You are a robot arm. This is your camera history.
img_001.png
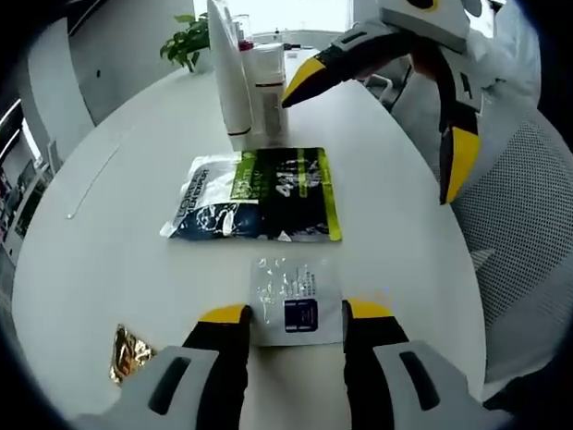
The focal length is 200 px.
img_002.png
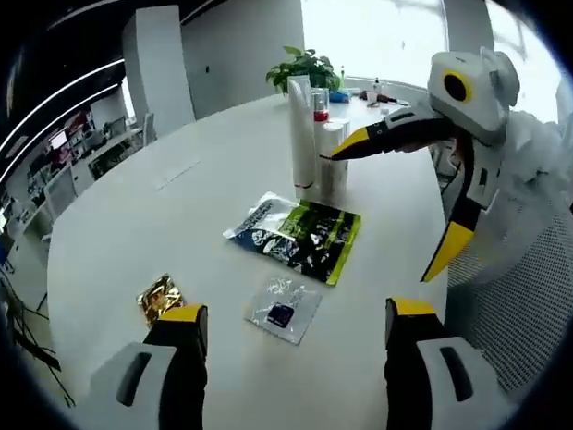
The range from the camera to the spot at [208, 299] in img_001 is thirteen centimetres.
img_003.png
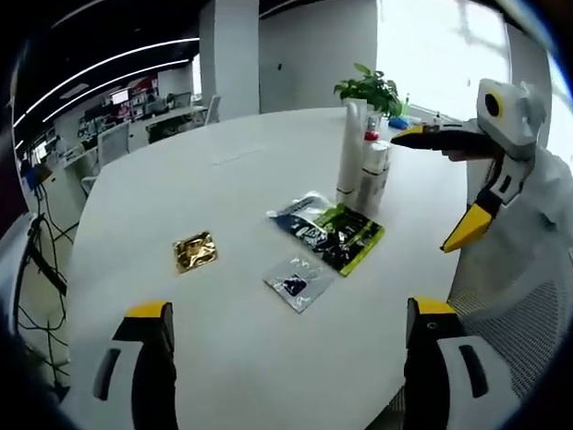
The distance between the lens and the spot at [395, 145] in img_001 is twenty-three centimetres.
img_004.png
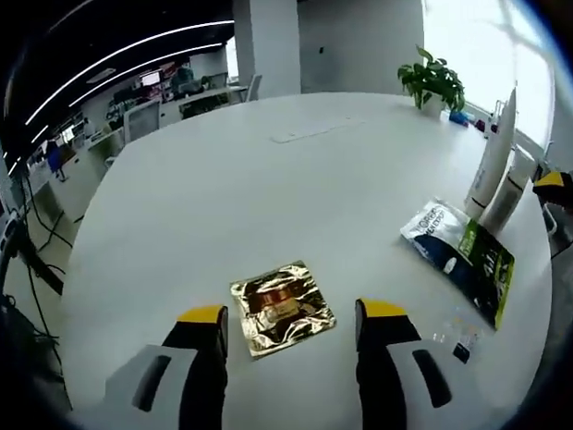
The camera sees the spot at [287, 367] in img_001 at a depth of ten centimetres.
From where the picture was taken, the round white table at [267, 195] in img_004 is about twenty-four centimetres away.
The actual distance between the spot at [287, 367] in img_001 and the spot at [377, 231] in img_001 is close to thirteen centimetres.
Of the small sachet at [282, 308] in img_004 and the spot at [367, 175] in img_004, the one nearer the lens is the small sachet at [282, 308] in img_004.
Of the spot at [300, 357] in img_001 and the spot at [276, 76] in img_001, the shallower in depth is the spot at [300, 357] in img_001.
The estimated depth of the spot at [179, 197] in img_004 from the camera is twenty-five centimetres.
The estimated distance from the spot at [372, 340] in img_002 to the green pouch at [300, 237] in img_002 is fifteen centimetres.
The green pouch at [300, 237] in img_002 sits twenty-five centimetres from the camera.
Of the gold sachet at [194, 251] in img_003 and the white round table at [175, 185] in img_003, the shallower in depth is the gold sachet.
